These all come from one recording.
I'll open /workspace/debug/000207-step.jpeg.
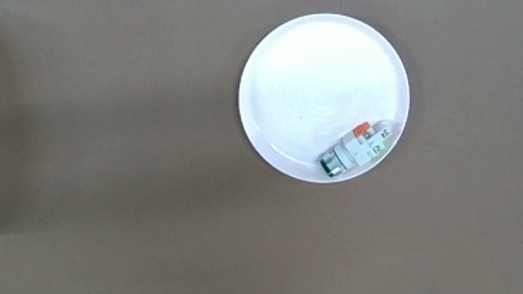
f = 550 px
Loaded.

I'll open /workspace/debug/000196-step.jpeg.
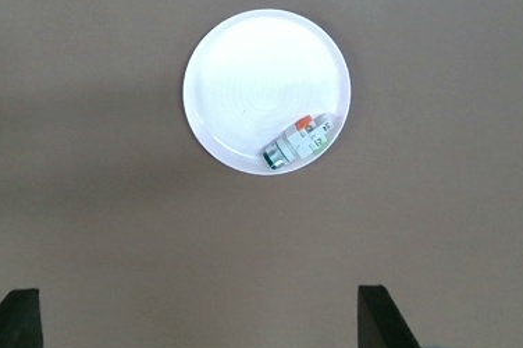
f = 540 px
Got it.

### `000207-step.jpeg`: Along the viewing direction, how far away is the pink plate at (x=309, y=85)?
Along the camera's viewing axis, the pink plate at (x=309, y=85) is 0.606 m out.

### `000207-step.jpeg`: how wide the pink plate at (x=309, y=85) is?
Width-wise, the pink plate at (x=309, y=85) comes in at 0.186 m.

